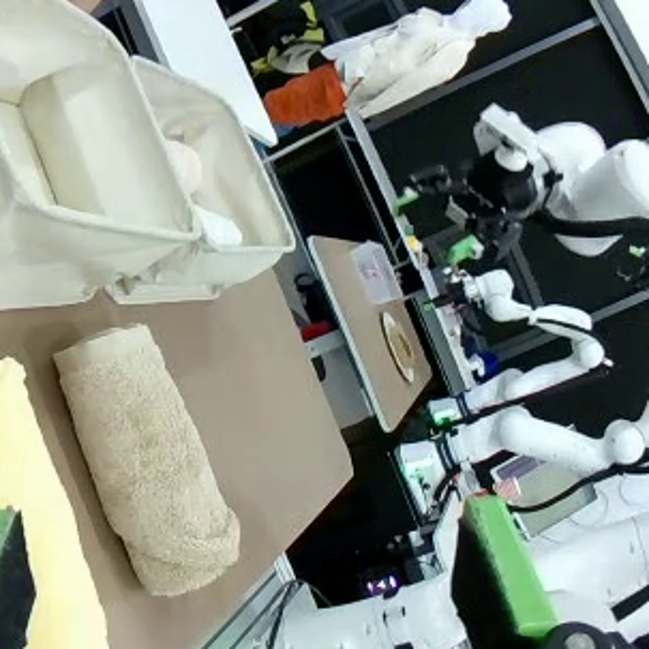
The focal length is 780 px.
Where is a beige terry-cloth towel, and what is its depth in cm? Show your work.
Position in the image: (176, 523)
Opposite edges: (91, 339), (202, 585)
Apparent span = sqrt((202 - 91)**2 + (585 - 339)**2) = 270 px
Physical span ~ 20.4 cm
Distance from the camera = focal length * physical span / apparent span = 780 * 20.4 / 270 = 58.9 cm
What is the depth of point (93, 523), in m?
0.574
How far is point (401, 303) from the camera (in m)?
2.985
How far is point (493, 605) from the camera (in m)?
0.121
